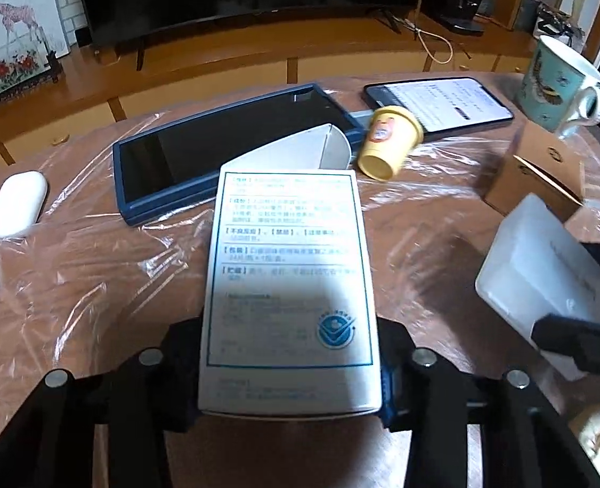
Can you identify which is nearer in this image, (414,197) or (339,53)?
(414,197)

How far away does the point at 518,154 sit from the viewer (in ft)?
0.527

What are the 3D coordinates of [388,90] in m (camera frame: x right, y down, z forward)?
(0.075, -0.126, 0.244)

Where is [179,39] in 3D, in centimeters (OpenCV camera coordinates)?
(-41.3, -70.2, 91.6)

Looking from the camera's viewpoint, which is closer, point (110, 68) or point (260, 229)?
point (260, 229)

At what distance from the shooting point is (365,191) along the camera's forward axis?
19.6cm

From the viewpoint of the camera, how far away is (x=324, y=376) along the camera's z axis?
0.076 meters

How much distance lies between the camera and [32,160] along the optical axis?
0.646 ft

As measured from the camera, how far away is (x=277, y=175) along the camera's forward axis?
4.10 inches

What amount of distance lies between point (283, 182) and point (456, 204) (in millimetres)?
143

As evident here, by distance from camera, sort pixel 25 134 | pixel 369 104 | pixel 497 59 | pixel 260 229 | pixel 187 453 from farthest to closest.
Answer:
1. pixel 497 59
2. pixel 25 134
3. pixel 369 104
4. pixel 187 453
5. pixel 260 229

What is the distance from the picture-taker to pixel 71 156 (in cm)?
19.9

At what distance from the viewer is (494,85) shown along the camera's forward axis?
0.955 ft

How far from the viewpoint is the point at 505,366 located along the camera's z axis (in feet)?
0.468

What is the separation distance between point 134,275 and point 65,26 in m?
1.458

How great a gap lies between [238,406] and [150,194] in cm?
13.4

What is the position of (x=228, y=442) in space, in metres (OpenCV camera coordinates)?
(-0.030, 0.088, 0.122)

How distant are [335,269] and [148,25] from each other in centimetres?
109.6

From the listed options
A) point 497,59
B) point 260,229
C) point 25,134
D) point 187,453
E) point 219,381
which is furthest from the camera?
point 497,59

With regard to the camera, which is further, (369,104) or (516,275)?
(369,104)

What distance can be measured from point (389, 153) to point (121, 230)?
0.164m

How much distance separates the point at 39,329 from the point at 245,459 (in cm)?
13.0

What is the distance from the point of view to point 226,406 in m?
0.071
